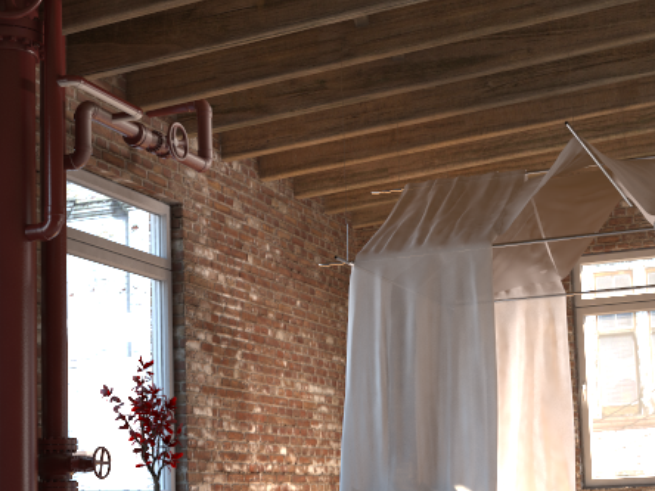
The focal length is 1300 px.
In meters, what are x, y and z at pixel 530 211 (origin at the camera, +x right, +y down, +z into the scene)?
(1.19, -0.20, 7.64)

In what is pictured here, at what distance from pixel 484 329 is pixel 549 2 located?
5.50ft

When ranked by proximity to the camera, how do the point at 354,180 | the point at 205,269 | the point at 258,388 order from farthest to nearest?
the point at 354,180, the point at 258,388, the point at 205,269

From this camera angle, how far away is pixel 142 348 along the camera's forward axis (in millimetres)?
7492

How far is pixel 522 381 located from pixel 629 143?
2157 mm

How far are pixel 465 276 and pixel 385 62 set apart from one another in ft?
5.24

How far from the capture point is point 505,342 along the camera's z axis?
8.31 m

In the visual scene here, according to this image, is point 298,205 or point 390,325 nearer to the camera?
point 390,325

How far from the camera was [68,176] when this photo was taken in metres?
6.96

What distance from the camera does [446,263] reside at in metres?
6.60

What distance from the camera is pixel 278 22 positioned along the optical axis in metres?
6.50

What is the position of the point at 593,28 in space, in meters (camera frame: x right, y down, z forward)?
(1.44, -1.17, 7.11)

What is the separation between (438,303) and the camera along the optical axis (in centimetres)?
659

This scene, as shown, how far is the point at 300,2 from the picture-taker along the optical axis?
647 centimetres

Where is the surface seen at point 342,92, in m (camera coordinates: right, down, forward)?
(0.09, -0.88, 7.61)

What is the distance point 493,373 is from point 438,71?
75.6 inches

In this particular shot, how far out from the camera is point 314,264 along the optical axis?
32.2ft

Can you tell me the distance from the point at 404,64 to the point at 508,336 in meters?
1.95

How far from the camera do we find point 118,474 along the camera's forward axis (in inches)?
279

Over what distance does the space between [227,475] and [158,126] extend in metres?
2.19

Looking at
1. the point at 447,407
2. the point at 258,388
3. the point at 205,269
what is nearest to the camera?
the point at 447,407

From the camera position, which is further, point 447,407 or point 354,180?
point 354,180
